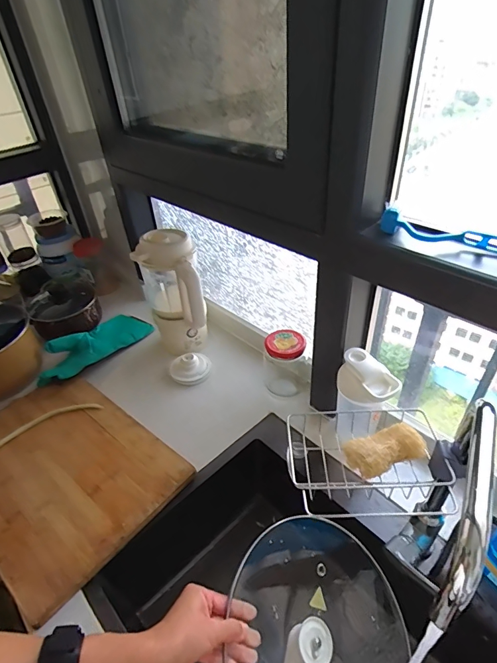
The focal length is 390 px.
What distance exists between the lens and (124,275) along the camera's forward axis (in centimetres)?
124.7

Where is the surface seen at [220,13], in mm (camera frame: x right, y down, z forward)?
(-44, -506, 643)

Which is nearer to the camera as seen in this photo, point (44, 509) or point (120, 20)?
point (44, 509)

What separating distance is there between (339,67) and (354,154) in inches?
3.61

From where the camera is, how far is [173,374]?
34.37 inches

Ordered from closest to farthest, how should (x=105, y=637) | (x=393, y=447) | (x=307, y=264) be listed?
(x=105, y=637) → (x=393, y=447) → (x=307, y=264)

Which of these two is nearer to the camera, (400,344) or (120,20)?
(120,20)

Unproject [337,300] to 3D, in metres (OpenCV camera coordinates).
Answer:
(0.145, -0.050, 0.641)

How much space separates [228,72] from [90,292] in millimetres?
613

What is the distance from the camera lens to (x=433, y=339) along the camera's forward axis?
30.35 inches

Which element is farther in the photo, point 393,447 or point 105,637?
point 393,447

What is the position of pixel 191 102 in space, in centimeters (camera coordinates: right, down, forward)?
(-11.3, -45.3, 79.1)

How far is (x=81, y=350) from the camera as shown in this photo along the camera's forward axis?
3.071 ft

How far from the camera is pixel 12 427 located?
0.762m

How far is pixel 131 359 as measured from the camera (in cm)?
93.4

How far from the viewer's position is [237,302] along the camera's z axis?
0.980m

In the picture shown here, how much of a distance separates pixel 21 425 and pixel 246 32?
31.56 inches

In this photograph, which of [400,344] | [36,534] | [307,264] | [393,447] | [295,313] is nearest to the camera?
[393,447]

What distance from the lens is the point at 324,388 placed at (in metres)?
0.739

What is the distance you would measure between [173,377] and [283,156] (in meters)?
0.512

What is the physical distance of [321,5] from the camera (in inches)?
16.90

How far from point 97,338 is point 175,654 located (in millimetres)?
750

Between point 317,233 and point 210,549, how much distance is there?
63.8 cm
